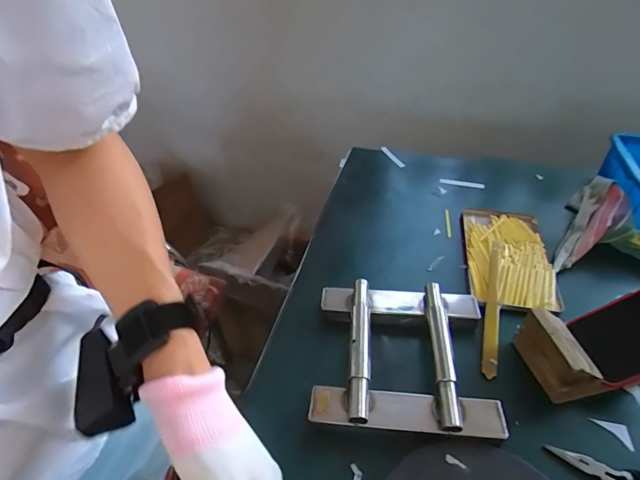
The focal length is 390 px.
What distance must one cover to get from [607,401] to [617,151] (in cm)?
47.0

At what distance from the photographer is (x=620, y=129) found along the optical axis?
743 millimetres

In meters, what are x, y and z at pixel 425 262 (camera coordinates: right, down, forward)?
(0.160, 0.035, 0.586)

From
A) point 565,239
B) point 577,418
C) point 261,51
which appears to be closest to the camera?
point 577,418

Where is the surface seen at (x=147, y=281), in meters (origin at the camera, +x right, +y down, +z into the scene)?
(-0.118, 0.028, 0.265)

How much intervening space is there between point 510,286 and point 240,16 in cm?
143.8

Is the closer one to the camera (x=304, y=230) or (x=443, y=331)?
(x=443, y=331)

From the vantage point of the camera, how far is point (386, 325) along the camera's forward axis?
1.653 ft

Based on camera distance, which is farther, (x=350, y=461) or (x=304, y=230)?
(x=304, y=230)

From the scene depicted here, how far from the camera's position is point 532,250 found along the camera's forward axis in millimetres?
582

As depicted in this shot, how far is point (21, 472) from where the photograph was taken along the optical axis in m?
0.267

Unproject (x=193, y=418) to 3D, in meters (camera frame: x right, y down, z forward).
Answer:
(-0.074, 0.104, 0.225)

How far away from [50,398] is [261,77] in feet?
4.850

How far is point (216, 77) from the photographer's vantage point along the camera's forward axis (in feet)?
5.358

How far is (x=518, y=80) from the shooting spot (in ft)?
2.635

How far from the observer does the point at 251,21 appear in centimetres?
145.7

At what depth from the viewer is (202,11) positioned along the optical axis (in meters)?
1.564

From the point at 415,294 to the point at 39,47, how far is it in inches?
17.71

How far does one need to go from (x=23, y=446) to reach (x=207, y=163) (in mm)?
1590

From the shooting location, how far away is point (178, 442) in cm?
22.3

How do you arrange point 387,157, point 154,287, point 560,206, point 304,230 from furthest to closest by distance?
point 304,230
point 387,157
point 560,206
point 154,287

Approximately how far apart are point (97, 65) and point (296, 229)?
108.1 cm

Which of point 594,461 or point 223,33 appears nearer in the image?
point 594,461
